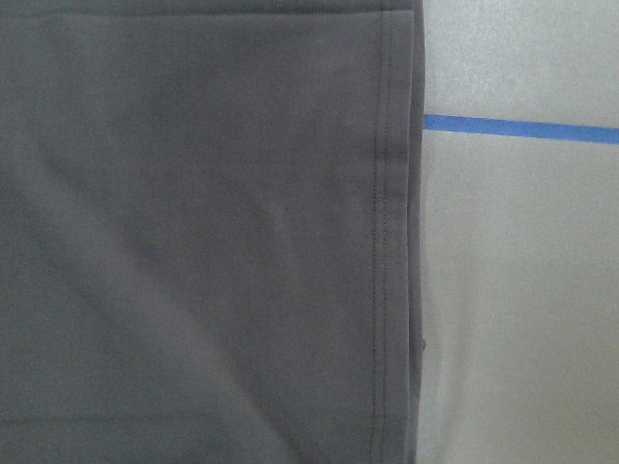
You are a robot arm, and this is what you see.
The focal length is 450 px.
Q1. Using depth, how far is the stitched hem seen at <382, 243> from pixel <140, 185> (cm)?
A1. 15.8 cm.

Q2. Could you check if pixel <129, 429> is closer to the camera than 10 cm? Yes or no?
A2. No.

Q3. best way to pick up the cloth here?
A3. Pinch it at the hemmed edge on the right and lift gently, checking that all the layers are gripped.

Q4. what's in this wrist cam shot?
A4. A piece of dark grey fabric with a stitched hem lies on a pale surface, with a blue stripe running off to the right.

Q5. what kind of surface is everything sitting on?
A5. pale, off-white flat surface with a blue stripe

